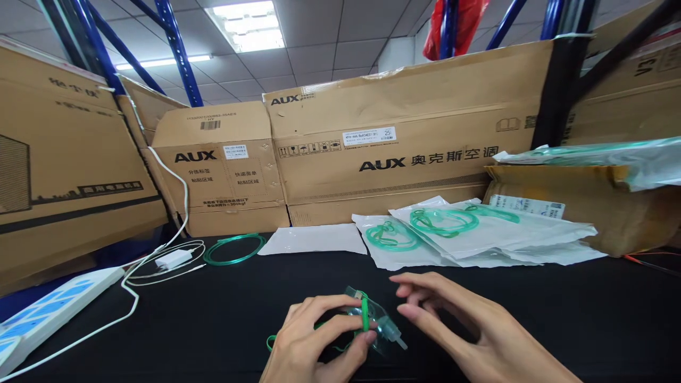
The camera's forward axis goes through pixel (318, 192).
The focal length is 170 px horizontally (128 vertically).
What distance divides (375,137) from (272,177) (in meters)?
0.33

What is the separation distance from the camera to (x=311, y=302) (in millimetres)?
191

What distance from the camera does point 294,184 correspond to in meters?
0.51

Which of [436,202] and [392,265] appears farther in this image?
[436,202]

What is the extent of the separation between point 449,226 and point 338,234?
269 mm

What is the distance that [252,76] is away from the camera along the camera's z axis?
2163 mm

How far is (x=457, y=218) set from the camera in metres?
0.41

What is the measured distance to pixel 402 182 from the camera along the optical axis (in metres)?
0.48

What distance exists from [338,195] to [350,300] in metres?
0.34

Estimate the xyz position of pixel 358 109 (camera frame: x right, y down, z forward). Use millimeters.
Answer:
(112, -306, 467)

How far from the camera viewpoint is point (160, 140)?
1.624ft

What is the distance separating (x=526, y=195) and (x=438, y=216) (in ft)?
0.65

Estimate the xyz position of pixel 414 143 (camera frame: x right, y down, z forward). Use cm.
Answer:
(26.3, -17.9, 46.1)

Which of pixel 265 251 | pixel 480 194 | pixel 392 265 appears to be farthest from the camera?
pixel 480 194

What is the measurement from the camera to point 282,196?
52.5cm

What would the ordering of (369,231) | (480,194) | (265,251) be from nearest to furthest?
1. (265,251)
2. (369,231)
3. (480,194)

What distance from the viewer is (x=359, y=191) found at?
1.612ft

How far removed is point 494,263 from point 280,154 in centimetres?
56.4

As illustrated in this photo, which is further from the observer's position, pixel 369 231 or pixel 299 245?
pixel 369 231

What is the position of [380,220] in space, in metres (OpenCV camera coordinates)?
(0.193, 0.114, 0.520)

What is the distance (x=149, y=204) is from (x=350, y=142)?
0.66 m

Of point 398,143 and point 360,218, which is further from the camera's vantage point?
point 360,218

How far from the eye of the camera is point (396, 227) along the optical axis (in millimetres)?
464
